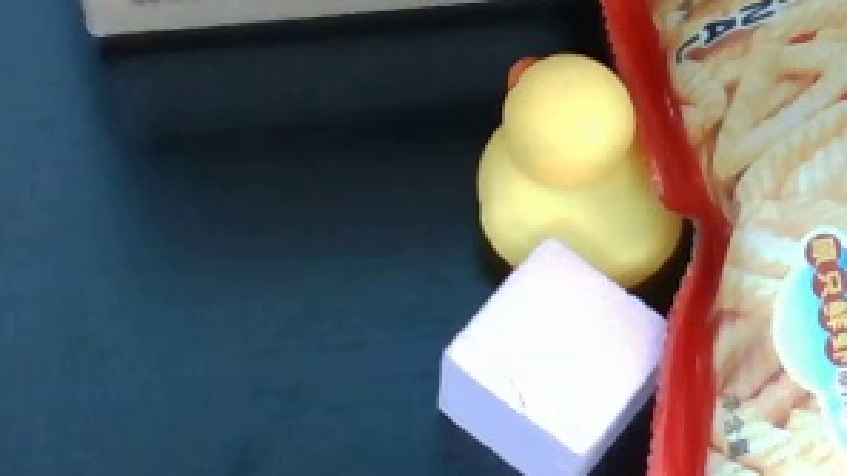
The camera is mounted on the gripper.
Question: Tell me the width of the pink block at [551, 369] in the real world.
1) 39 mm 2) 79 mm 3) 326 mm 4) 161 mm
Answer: 1

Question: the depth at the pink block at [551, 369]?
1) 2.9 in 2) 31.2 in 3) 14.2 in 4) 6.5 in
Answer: 3

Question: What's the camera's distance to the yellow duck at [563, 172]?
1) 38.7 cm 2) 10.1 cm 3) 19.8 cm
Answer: 1

